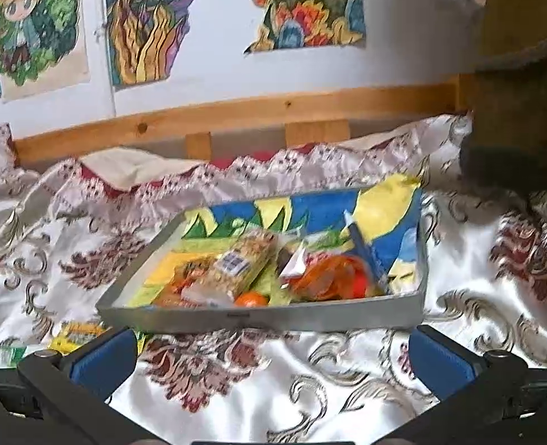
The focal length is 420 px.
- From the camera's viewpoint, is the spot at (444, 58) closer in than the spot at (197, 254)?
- No
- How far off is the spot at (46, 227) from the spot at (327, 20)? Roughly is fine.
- 64 cm
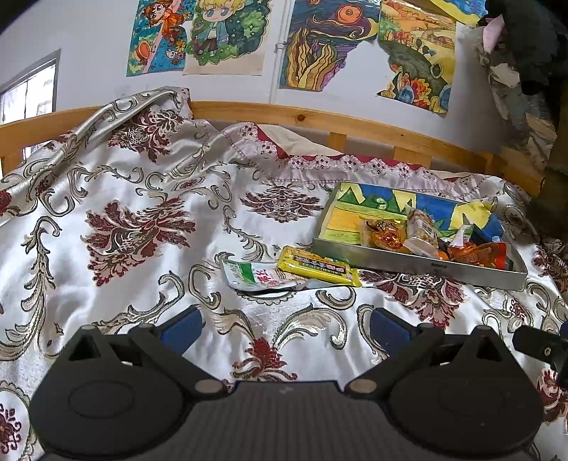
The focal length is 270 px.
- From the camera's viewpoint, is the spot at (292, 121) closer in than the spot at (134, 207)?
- No
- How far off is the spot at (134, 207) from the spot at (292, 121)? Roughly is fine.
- 48 cm
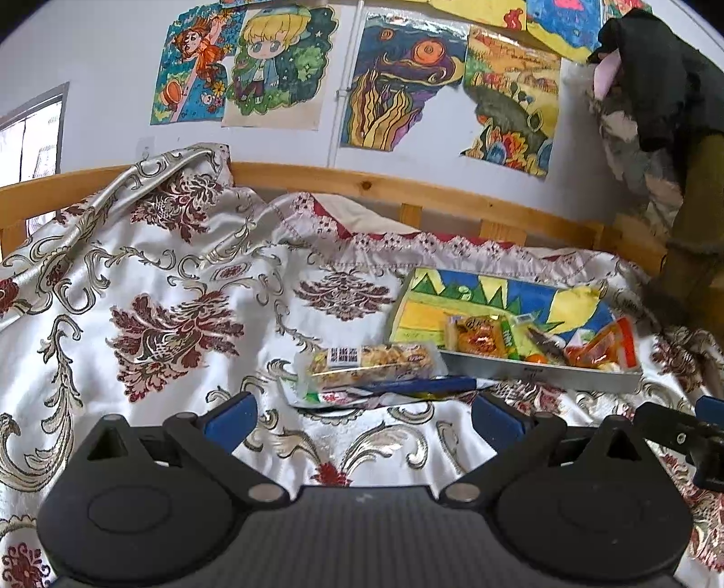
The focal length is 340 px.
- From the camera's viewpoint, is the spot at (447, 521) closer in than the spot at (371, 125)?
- Yes
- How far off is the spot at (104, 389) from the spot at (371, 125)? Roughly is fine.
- 74 cm
